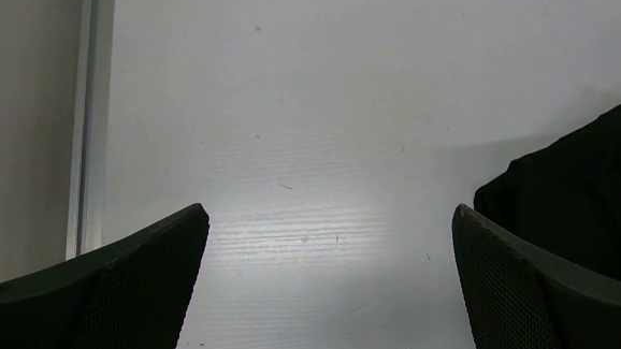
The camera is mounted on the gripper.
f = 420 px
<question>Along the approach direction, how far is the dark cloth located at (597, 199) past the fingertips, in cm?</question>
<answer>13.5 cm</answer>
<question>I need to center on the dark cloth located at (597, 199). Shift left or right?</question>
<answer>Right</answer>
